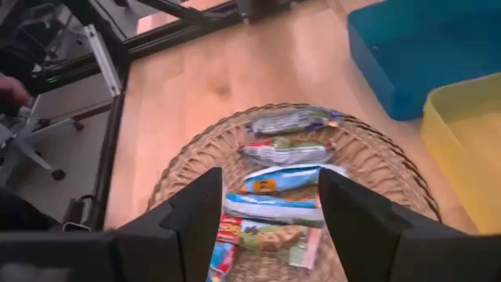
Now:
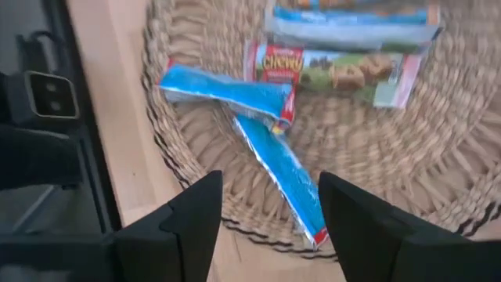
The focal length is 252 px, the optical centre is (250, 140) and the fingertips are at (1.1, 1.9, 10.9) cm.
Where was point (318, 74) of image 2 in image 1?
[249, 237]
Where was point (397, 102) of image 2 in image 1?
[306, 263]
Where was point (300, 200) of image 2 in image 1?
out of view
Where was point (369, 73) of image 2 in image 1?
[283, 239]
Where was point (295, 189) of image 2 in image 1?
out of view
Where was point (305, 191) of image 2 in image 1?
out of view
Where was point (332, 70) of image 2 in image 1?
[258, 236]
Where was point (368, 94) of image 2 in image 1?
[284, 255]
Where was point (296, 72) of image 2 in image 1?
[235, 235]
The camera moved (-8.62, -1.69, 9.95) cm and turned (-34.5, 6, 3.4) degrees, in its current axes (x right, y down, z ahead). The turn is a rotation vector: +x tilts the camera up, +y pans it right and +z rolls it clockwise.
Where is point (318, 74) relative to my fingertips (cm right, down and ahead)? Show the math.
Same point in image 1: (249, 237)
Lens distortion: small
Corrected for the turn = (249, 237) rotated by (34.5, -6, -3.4) degrees = (223, 80)
Shift in x = 223 − 318 = -95 px
Pixels from centre = 223 − 250 = -27 px
Depth = (focal length × move right − pixels from centre × move ahead) ÷ shift = (252 × (-8.62) − (-27) × 9.95) ÷ (-95) = (-2172.24 − (-268.65)) ÷ (-95) = -1903.59 ÷ (-95) = 20.0 cm
Right of the camera = (x − centre x) × depth ÷ focal length = (318 − 250) × 20.0 ÷ 252 = 5.4 cm
Down from the camera = (y − centre y) × depth ÷ focal length = (74 − 140) × 20.0 ÷ 252 = -5.2 cm
Offset = (right, down, depth) − fingertips = (5.4, -5.2, 20.0) − (1.1, 1.9, 10.9) = (4.3, -7.1, 9.1) cm
Would the fingertips close on that exact spot? no
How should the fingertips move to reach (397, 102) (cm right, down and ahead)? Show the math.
Same point in image 1: (306, 263)
Lens distortion: small
Corrected for the turn = (306, 263) rotated by (34.5, -6, -3.4) degrees = (277, 99)
Shift in x = 277 − 397 = -120 px
Pixels from centre = 277 − 250 = 27 px
Depth = (focal length × move right − pixels from centre × move ahead) ÷ shift = (252 × (-8.62) − 27 × 9.95) ÷ (-120) = (-2172.24 − 268.65) ÷ (-120) = -2440.89 ÷ (-120) = 20.3 cm
Right of the camera ≈ 12.0 cm
Down from the camera ≈ -3.1 cm
Offset = (right, down, depth) − fingertips = (12.0, -3.1, 20.3) − (1.1, 1.9, 10.9) = (10.9, -5.0, 9.4) cm
Would the fingertips close on that exact spot? no
